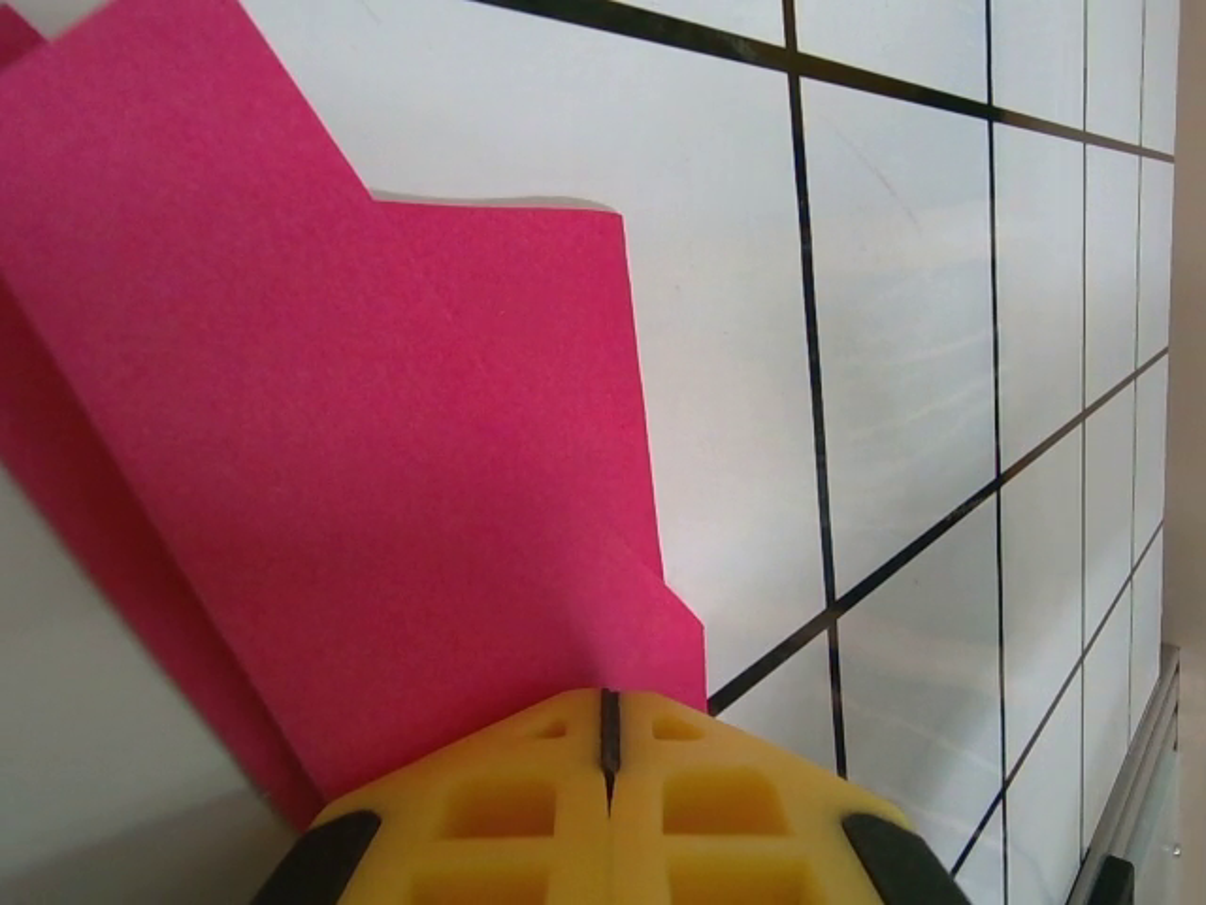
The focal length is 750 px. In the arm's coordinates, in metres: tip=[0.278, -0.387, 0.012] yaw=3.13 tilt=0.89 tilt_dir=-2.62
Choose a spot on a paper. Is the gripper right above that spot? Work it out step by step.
Paper: at (377, 472)
Spot straight below the gripper: (584, 718)
Gap right in the image ≈ -0.029 m
Gap up in the image ≈ 0.034 m
Image right, in the arm's axes = (cos(yaw), sin(yaw)) = (cos(3.13), sin(3.13)) = (-1.000, 0.012)
Image up, in the arm's axes = (-sin(yaw), cos(yaw)) = (-0.012, -1.000)
Move = gap right × image right + gap up × image up = -0.029 × (-1.000, 0.012) + 0.034 × (-0.012, -1.000) = (0.029, -0.034) m
Target = tip + move = (0.278, -0.387) + (0.029, -0.034) = (0.307, -0.421) m
Distance to move = √(0.029² + (-0.034)²) = 0.045 m
Lined up (within 0.02 m)? 0.045 ≥ 0.02, so no
